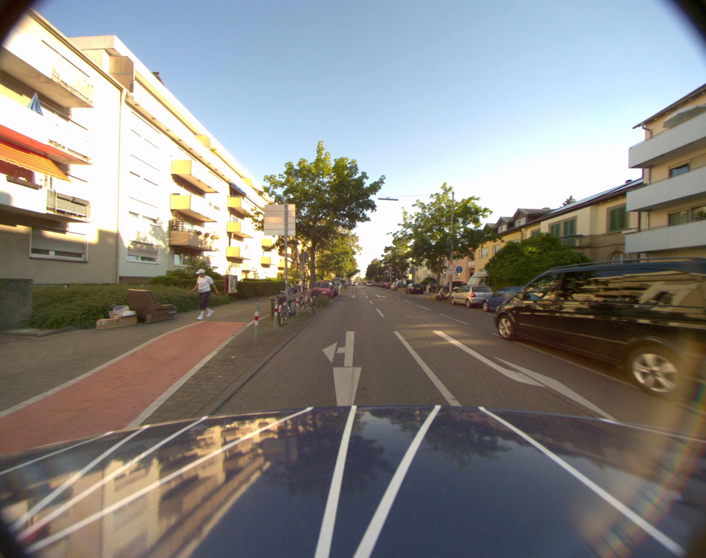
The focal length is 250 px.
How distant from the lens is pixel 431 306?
55.3ft

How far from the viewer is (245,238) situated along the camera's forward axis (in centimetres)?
3099

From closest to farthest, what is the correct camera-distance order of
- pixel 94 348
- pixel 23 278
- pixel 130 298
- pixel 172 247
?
pixel 94 348
pixel 130 298
pixel 23 278
pixel 172 247

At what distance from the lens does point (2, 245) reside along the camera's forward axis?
9944 millimetres

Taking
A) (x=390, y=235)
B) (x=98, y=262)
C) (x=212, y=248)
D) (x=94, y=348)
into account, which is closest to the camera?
(x=94, y=348)

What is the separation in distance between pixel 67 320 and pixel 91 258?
10.2 m

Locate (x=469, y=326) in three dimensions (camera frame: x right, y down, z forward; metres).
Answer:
(4.34, 1.68, 9.30)

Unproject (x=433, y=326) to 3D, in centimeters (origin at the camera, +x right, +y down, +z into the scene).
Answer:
(284, 162, 891)

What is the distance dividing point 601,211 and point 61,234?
1340 inches

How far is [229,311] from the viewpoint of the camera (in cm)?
1137

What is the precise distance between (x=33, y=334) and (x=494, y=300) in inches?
642

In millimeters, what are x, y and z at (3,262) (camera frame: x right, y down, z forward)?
(-14112, -769, 9980)

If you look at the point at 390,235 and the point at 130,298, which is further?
the point at 390,235

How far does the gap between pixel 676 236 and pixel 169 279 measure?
28.5m

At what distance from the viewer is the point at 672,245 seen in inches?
534

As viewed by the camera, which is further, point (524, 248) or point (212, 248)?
point (212, 248)

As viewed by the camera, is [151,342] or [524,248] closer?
[151,342]

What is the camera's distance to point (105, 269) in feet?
46.1

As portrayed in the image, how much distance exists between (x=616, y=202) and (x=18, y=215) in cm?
3376

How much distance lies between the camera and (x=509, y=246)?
18.9m

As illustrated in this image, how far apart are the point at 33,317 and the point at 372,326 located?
9.10 metres

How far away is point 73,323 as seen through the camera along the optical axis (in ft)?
20.1

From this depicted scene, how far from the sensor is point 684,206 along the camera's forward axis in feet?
46.8
